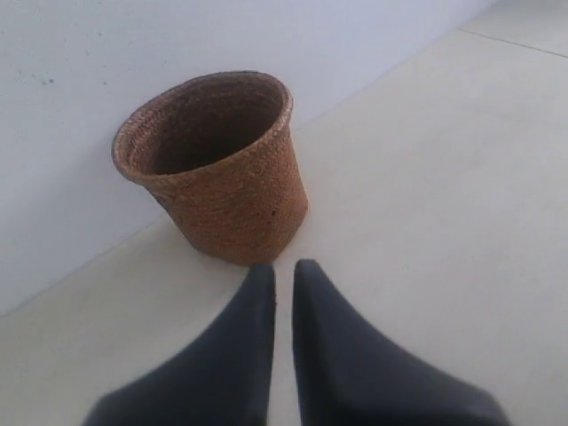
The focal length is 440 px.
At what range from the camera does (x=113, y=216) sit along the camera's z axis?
0.78 metres

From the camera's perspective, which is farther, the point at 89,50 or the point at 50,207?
the point at 50,207

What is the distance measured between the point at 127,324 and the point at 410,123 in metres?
0.62

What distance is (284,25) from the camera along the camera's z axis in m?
0.79

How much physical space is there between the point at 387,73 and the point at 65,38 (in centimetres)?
66.2

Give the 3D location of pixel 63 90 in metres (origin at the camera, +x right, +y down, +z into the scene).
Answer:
(-0.314, -0.147, 0.633)

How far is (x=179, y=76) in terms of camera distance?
0.72m

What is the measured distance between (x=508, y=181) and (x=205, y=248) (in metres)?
0.50

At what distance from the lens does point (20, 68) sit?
591 mm

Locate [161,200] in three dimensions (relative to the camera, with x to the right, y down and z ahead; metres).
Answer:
(-0.172, 0.010, 0.622)

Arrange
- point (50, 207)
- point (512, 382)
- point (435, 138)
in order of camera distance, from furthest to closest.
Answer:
point (435, 138) > point (50, 207) > point (512, 382)

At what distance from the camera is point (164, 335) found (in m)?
0.66

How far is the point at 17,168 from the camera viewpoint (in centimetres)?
64.9

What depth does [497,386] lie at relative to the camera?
50.1cm

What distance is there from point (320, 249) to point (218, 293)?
17.5cm

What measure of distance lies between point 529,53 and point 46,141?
922 mm

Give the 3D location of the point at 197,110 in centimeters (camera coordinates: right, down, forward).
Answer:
(-14.0, -13.6, 71.9)

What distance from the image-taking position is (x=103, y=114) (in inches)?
26.83

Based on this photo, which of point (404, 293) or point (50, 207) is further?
point (50, 207)

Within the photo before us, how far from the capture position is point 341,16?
855mm

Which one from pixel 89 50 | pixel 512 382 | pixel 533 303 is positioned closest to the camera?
pixel 512 382

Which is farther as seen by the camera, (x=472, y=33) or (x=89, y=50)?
(x=472, y=33)

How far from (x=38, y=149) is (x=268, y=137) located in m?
0.36
